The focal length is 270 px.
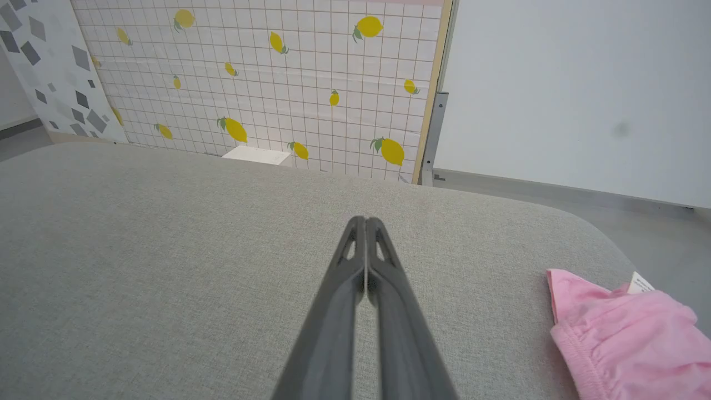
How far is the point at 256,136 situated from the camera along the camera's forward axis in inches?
35.83

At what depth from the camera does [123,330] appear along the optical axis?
202 millimetres

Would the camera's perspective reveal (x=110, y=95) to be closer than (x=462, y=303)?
No

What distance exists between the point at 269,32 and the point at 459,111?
602 millimetres

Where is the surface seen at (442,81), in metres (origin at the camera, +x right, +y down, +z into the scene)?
(0.261, -0.353, 0.819)

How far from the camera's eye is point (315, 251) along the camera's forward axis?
0.921 ft

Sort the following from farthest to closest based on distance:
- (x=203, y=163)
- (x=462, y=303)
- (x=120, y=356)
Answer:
(x=203, y=163) > (x=462, y=303) > (x=120, y=356)

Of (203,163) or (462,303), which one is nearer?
(462,303)

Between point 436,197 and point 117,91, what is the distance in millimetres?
1166

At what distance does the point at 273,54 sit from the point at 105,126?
2.669 feet

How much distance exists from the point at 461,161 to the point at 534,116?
0.823 ft

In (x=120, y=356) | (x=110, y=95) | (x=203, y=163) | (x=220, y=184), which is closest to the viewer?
(x=120, y=356)

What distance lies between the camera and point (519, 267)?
288 millimetres

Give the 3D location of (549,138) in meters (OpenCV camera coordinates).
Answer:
(0.613, -0.192, 0.859)

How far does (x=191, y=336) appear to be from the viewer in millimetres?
202

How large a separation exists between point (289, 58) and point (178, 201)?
0.568 meters

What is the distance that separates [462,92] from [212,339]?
0.890m

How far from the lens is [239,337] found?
0.671 ft

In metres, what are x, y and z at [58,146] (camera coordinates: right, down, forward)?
(-0.567, -0.100, 0.500)

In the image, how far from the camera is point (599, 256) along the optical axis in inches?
12.39

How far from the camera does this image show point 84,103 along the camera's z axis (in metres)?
1.003

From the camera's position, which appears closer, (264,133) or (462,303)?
(462,303)

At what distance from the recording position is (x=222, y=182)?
380 mm
